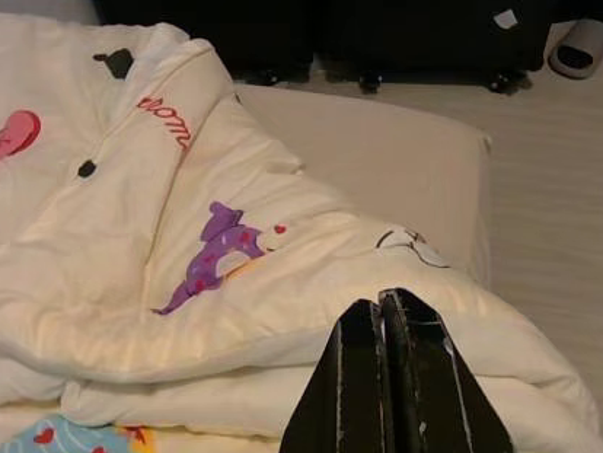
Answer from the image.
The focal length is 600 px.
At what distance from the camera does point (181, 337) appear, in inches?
16.9 inches.
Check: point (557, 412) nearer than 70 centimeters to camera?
Yes.
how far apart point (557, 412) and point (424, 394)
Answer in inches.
14.4 inches.
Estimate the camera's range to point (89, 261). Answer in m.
0.487 meters.
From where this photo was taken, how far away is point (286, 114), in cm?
80.1 centimeters.
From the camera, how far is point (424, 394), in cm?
7.6 centimeters.
